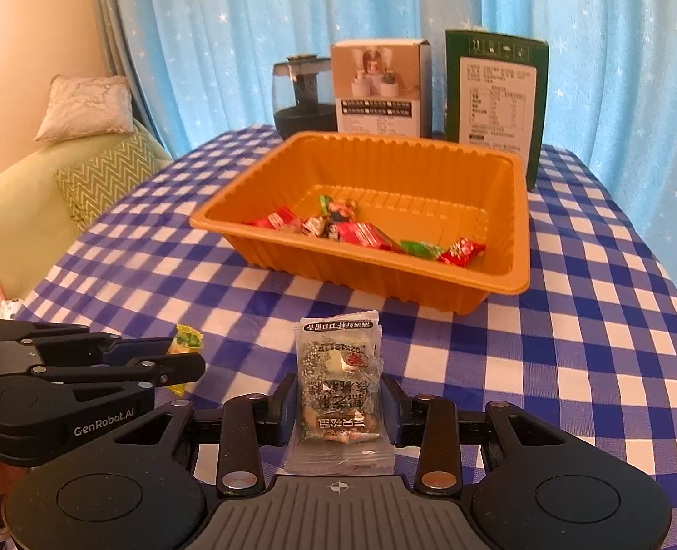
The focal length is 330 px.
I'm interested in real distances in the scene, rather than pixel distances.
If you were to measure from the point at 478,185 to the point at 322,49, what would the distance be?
2.102 feet

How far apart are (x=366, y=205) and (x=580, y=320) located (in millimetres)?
256

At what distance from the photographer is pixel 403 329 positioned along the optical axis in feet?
0.820

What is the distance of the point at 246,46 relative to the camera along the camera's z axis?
2.743ft

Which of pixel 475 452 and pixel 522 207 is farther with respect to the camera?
pixel 522 207

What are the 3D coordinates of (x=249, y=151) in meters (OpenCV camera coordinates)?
(-0.168, -0.236, 0.601)

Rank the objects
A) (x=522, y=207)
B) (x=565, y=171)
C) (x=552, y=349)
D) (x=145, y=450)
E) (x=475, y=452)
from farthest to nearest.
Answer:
1. (x=565, y=171)
2. (x=522, y=207)
3. (x=552, y=349)
4. (x=475, y=452)
5. (x=145, y=450)

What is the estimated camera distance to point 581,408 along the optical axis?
0.175 m

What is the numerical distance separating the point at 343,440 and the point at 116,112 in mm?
1495

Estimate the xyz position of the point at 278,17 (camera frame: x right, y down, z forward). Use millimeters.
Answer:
(-160, -708, 725)

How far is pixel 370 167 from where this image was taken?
39.0 centimetres

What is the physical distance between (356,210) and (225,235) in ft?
0.501

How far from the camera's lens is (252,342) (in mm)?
254

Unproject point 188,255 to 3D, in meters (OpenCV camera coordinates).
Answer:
(-0.167, -0.024, 0.355)

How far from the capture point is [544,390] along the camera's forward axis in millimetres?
193

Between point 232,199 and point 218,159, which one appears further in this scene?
point 218,159

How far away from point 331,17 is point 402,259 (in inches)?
29.95

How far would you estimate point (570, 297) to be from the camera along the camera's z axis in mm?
252

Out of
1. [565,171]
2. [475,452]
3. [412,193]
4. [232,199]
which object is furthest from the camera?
[565,171]

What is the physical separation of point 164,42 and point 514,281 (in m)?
1.394

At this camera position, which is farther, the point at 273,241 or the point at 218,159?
the point at 218,159

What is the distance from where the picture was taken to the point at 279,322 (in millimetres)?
266

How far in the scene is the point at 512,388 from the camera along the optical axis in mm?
199
